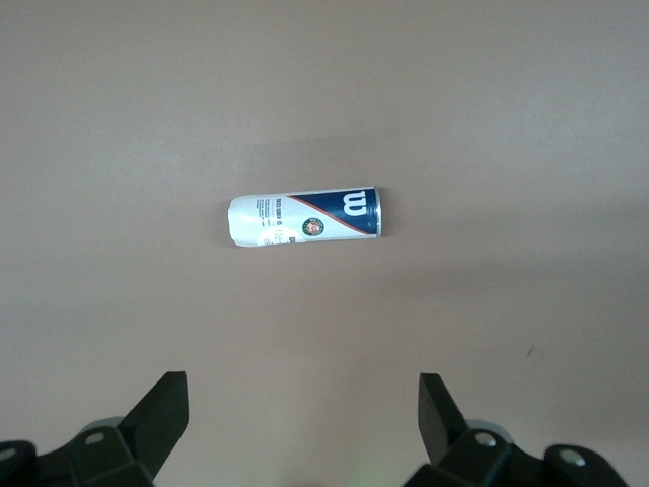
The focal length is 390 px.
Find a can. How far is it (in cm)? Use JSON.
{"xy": [300, 217], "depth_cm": 54.2}
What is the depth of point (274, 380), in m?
0.654
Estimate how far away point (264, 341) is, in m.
0.643
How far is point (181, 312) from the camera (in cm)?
63.5
